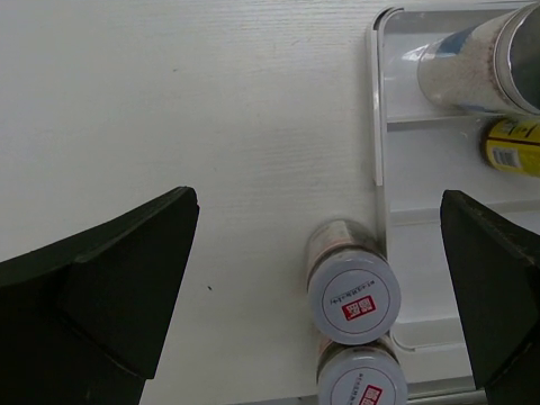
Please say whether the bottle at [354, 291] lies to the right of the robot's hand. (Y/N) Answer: Y
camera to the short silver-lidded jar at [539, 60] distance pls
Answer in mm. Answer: 214 mm
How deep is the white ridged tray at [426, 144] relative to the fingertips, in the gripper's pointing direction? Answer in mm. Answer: 156 mm
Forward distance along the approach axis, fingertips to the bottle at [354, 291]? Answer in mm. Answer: 28 mm
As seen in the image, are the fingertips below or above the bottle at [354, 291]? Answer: above
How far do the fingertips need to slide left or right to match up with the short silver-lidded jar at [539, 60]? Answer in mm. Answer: 106 mm right
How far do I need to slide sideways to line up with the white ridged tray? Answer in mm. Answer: 83 mm right
